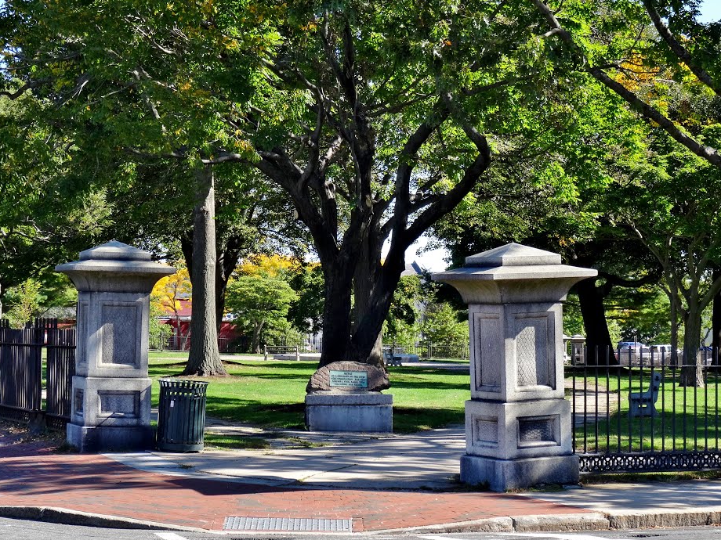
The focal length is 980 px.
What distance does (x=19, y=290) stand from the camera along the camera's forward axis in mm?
56400

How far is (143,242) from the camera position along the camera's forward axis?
42282mm

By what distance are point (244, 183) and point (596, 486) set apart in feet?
47.8

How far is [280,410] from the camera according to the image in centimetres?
2146

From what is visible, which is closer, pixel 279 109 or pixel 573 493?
pixel 573 493

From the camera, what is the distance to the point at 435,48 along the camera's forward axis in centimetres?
1564

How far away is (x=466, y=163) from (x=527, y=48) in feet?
23.9

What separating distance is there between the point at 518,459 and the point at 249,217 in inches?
1228

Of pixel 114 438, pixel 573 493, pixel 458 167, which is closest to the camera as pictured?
pixel 573 493

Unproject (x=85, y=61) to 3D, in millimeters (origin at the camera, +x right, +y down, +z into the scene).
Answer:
(-5344, -4063, 18974)

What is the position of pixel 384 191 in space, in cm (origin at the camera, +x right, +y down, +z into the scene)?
(76, -250, 3097)

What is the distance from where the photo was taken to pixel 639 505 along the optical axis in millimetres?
10408

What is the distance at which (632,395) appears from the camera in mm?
19939

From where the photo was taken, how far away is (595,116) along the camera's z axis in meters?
20.6

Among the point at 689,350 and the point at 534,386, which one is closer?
the point at 534,386

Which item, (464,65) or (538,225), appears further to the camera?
(538,225)

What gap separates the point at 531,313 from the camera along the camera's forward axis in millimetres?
11837

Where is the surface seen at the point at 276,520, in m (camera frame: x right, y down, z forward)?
(-0.83, 2.47, 9.64)

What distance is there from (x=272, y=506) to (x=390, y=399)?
8095 mm

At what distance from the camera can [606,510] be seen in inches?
395

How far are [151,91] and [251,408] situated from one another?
7510 millimetres

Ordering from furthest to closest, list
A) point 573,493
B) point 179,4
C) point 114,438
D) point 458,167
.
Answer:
point 458,167
point 179,4
point 114,438
point 573,493

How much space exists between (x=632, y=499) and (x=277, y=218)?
105ft
